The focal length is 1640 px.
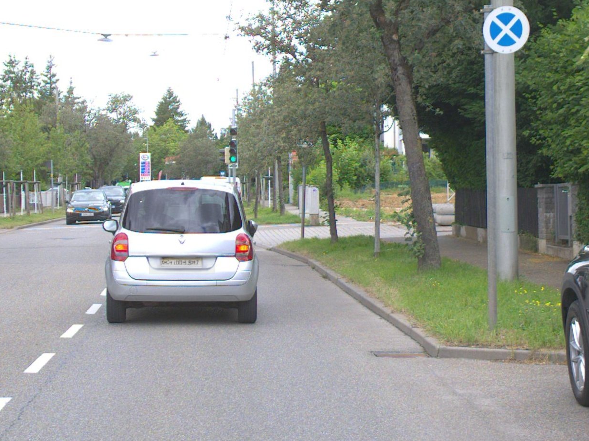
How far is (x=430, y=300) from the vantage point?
1896 cm

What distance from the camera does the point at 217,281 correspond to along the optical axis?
16948 millimetres

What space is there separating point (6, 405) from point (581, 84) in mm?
14969

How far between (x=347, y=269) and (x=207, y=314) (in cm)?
1021

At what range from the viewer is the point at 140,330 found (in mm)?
17554

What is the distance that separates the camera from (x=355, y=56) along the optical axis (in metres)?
29.1

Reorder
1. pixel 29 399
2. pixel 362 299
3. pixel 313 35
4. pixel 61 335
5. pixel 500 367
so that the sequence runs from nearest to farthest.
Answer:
pixel 29 399 → pixel 500 367 → pixel 61 335 → pixel 362 299 → pixel 313 35

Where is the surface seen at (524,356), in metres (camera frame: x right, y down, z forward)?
(1.94, 1.14, 13.89)

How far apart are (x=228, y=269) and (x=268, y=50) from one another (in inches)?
743

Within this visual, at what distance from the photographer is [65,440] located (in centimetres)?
1013

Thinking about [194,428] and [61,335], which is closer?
[194,428]

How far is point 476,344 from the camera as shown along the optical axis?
575 inches

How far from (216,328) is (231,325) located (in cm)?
58

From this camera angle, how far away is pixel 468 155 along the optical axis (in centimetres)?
3812

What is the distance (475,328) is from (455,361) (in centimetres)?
84

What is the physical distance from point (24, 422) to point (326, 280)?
53.0 feet

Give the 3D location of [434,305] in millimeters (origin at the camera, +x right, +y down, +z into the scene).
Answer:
(1541, 931, 18104)

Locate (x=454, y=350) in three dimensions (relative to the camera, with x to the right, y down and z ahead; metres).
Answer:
(1.41, 1.14, 14.51)

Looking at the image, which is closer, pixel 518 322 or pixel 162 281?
pixel 518 322

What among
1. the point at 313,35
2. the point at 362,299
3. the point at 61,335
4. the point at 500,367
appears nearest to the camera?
the point at 500,367

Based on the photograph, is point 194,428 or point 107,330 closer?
point 194,428

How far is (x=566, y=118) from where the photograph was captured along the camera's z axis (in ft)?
81.6

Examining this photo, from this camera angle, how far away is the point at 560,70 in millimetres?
25471
